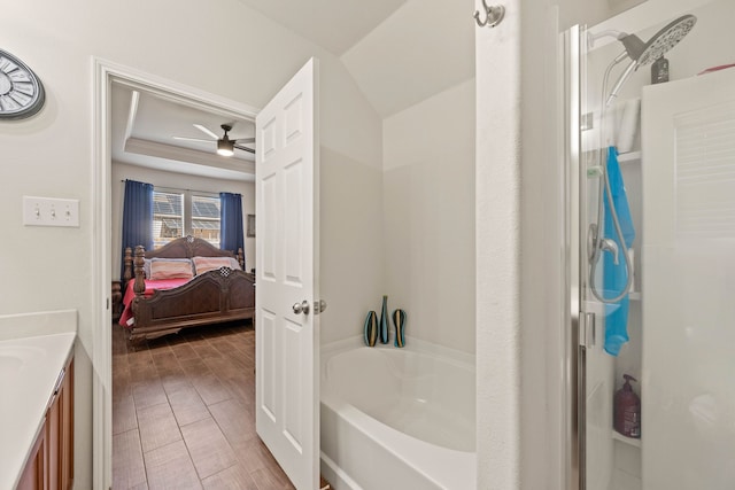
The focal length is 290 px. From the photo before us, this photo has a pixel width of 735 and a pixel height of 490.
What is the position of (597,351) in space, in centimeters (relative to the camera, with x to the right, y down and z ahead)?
(78, 36, 100)

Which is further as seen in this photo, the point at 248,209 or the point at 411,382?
the point at 248,209

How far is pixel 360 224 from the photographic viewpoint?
2.37 m

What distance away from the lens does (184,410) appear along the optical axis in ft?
7.36

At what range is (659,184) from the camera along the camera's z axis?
1.09 m

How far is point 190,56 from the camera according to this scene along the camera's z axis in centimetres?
163

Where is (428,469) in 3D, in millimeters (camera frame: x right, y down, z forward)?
(228, 835, 1091)

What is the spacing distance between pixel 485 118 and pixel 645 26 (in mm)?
851

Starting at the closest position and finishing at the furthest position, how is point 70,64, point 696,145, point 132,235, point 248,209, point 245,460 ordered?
point 696,145 < point 70,64 < point 245,460 < point 132,235 < point 248,209

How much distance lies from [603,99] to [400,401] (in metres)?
2.01

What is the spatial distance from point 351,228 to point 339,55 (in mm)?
1326

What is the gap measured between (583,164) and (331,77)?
6.20ft

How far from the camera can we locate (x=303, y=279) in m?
1.42

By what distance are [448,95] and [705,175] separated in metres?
1.44

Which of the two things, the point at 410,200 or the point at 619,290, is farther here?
the point at 410,200

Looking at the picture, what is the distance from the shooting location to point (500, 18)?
74cm

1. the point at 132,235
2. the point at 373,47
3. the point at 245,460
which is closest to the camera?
the point at 245,460

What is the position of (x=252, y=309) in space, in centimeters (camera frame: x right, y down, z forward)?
(-175, 97, 445)

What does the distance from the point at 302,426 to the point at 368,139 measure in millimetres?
2059

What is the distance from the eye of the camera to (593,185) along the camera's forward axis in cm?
98

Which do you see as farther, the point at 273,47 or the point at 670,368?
the point at 273,47

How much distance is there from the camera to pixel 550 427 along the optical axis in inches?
32.8

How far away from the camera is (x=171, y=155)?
4559 mm
